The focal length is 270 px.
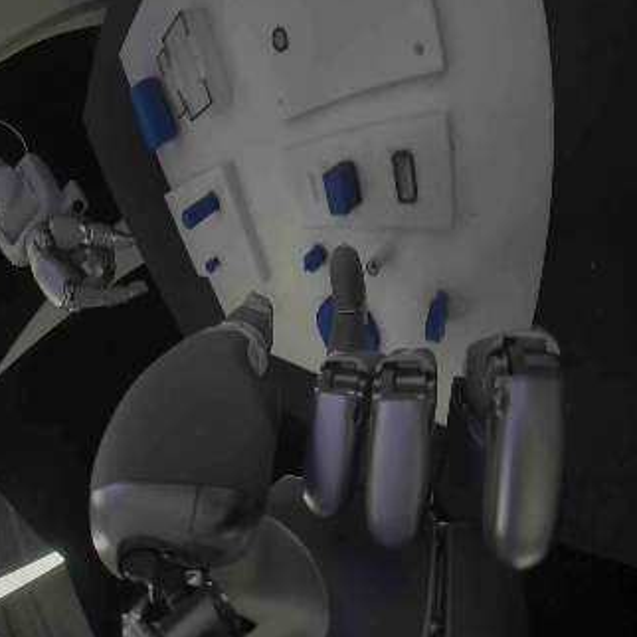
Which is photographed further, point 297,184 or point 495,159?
point 297,184

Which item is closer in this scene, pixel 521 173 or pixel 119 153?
pixel 521 173

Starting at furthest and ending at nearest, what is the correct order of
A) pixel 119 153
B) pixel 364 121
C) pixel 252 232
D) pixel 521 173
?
pixel 119 153, pixel 252 232, pixel 364 121, pixel 521 173

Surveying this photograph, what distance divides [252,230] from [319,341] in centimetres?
11.9

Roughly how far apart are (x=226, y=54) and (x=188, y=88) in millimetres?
41

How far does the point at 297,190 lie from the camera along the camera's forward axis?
189mm

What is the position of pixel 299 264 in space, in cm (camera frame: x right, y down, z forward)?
(-1.7, -4.0, 24.6)

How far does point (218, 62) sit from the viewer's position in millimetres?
165

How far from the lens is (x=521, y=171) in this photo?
4.15 inches

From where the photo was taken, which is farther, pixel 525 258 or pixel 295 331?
pixel 295 331

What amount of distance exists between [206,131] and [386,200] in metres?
0.181

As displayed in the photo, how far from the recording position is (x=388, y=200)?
0.153 metres

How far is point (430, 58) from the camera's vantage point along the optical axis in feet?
0.319

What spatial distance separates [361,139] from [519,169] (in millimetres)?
86

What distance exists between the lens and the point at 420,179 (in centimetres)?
13.4

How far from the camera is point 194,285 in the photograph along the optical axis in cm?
44.5

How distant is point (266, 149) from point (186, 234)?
0.593 ft

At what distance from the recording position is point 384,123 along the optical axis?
5.06 inches

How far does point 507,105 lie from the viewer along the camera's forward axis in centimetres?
9.4

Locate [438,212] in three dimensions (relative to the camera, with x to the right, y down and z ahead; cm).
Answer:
(6.7, -4.7, 13.8)

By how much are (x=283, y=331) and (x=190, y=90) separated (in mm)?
234

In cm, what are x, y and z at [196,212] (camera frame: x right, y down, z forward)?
(-11.2, -8.0, 22.7)

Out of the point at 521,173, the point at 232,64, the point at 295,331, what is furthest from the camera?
the point at 295,331
